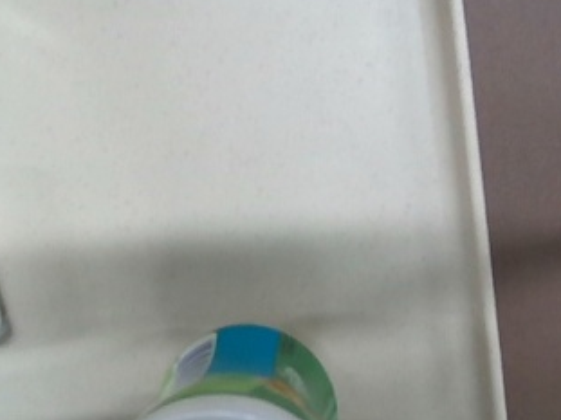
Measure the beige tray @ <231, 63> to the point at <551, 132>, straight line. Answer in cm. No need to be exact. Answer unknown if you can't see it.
10 cm
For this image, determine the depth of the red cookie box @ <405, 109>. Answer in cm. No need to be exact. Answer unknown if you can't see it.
unknown
